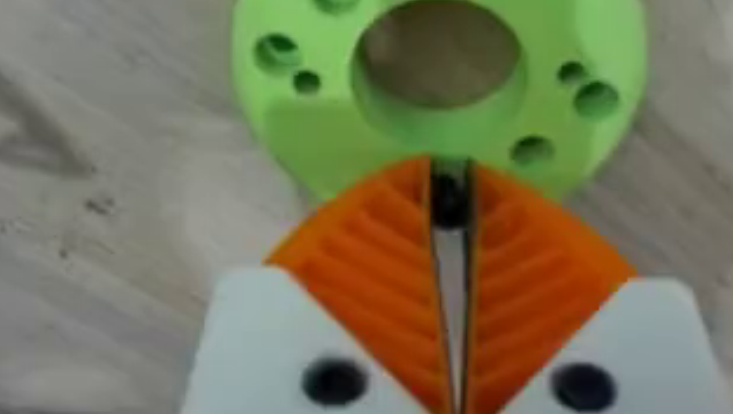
Point (116, 278) is further than point (348, 107) by how much in centimetres? 4.6
Point (212, 99) or point (292, 377), farther from camera? point (212, 99)
Checking: how far is point (50, 299) from my camera right now in centimetres? 25.6
closest to cam between point (85, 15) and point (64, 401)? point (85, 15)
need distance point (64, 401) to point (85, 15)
Report lengths in centimetres. 13.6
how far apart point (50, 299) and point (116, 278)
Report lengths in centimetres. 2.2
